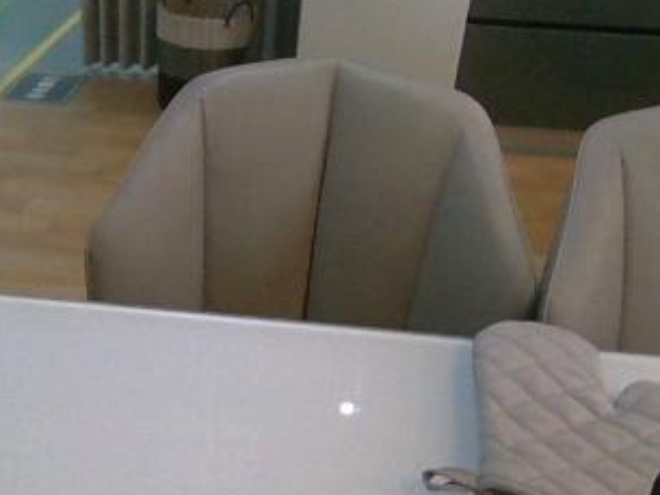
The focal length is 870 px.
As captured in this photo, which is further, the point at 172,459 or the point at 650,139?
the point at 650,139

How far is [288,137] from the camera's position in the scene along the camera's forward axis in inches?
34.61

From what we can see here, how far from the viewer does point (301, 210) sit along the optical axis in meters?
0.894

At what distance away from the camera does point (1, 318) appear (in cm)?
77.9

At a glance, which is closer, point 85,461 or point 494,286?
point 85,461

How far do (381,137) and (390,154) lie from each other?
0.019 metres

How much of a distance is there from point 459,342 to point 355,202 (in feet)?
0.583

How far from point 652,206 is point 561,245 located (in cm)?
9.4

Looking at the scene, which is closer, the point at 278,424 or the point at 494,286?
the point at 278,424

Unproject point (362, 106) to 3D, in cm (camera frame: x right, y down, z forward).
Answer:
(2.9, -13.7, 87.8)

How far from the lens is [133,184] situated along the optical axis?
858 mm

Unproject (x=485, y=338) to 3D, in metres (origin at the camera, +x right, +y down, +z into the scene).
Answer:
(0.133, 0.080, 0.772)

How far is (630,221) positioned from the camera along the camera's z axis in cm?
90.1

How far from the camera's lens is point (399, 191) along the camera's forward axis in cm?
87.8

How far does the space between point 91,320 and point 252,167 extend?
0.223m

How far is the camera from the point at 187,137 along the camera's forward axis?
0.864 meters

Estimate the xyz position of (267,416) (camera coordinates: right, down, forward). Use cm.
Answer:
(-5.0, 13.4, 67.8)

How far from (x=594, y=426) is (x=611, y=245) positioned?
0.283 meters

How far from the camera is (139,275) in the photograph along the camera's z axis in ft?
2.832

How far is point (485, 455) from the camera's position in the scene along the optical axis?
611 millimetres

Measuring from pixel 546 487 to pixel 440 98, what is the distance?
425 millimetres
